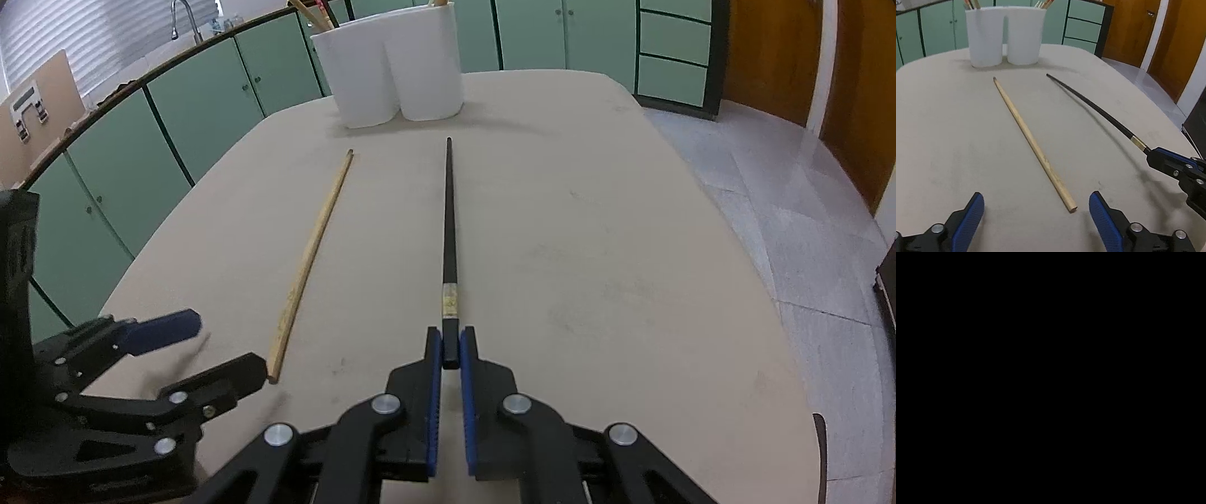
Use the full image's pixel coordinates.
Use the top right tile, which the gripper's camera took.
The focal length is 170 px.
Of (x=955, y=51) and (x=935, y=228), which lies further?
(x=955, y=51)

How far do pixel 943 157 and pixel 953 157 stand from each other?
0.01m

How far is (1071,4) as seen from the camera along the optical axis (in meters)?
1.38

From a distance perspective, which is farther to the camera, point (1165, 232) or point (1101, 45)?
point (1101, 45)

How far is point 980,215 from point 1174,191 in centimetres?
21.0

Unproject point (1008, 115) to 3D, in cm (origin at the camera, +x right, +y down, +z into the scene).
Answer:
(-5.2, -1.3, 20.3)

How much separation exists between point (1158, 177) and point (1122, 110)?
0.12m

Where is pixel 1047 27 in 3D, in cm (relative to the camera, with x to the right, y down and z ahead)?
(-1.2, -103.6, 154.9)

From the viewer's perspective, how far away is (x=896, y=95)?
0.21 m

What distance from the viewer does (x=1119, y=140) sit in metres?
0.20

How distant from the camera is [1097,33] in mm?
1590

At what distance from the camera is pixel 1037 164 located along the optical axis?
6.13 inches

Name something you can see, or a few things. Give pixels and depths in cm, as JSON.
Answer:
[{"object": "holder", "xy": [1025, 34], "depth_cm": 28.7}, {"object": "wooden chopstick", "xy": [1031, 139], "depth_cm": 17.1}, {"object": "beige table", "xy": [926, 153], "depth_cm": 14.2}, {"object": "black chopstick", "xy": [1094, 107], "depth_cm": 22.6}]

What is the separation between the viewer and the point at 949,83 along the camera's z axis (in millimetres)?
250

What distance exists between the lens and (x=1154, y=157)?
0.14m

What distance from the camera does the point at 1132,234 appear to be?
0.07 meters

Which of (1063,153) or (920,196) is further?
(1063,153)

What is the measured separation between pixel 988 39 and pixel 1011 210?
0.29 meters
